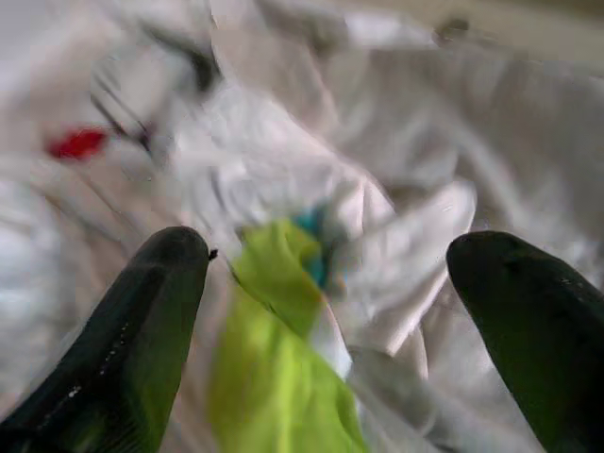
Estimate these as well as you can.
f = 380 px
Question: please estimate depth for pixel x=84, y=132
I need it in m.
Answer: 0.215 m

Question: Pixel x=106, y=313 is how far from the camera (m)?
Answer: 0.065 m

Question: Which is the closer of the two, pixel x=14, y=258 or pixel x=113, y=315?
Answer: Pixel x=113, y=315

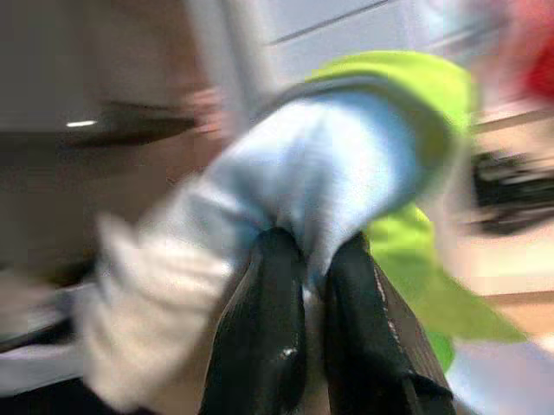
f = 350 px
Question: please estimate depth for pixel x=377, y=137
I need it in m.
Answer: 0.085 m

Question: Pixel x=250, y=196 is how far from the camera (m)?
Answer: 0.093 m

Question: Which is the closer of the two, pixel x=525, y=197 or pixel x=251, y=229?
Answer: Pixel x=251, y=229

